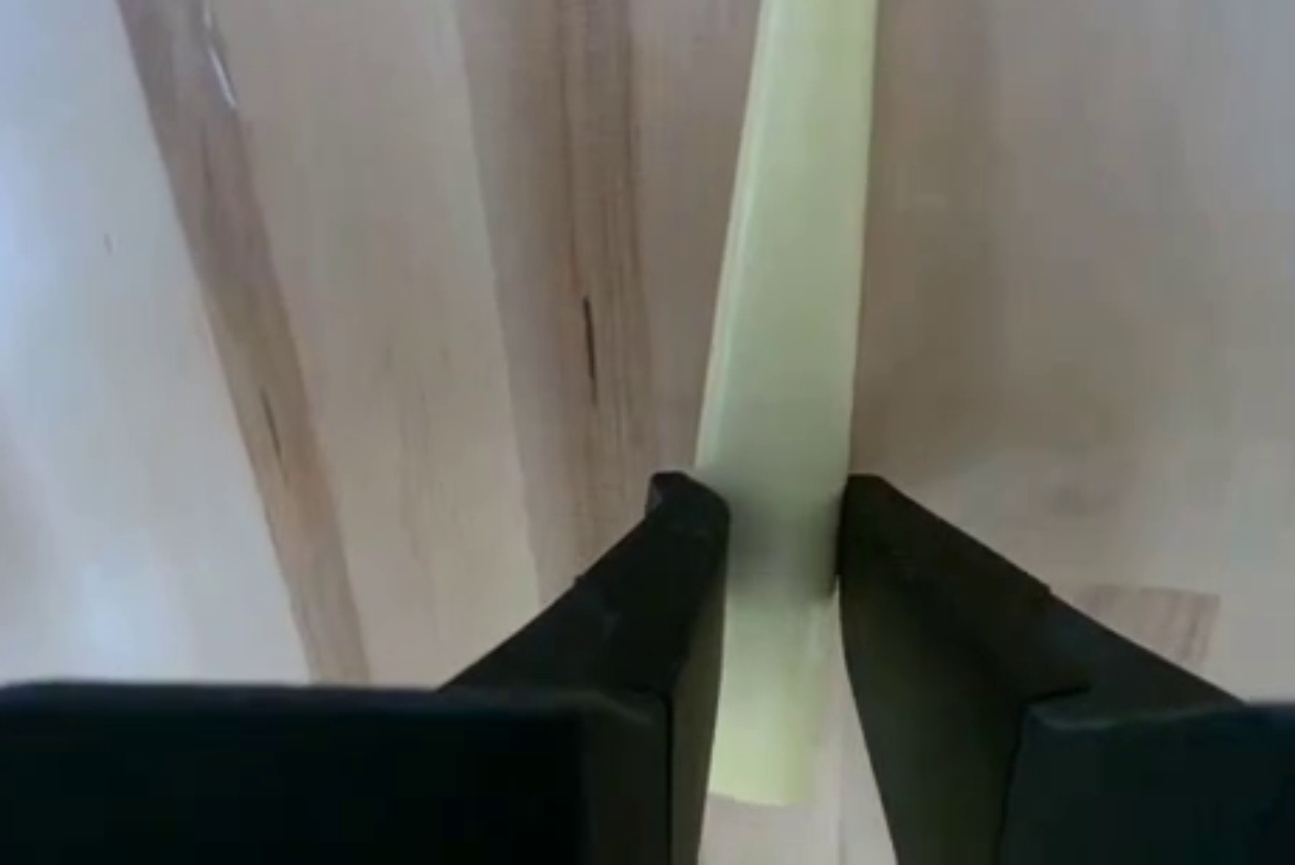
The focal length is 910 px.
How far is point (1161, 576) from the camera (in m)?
0.095
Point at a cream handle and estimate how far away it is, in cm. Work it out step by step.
Pixel: (775, 443)
Edges: (711, 359), (854, 369)
Apparent size = √((854 - 711)² + (369 - 359)²) = 143 px
Actual size ≈ 1.4 cm
Depth = focal length × actual size / apparent size = 910 × 1.4 / 143 = 8.9 cm
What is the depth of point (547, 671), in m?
0.061
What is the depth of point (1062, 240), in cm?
8.2
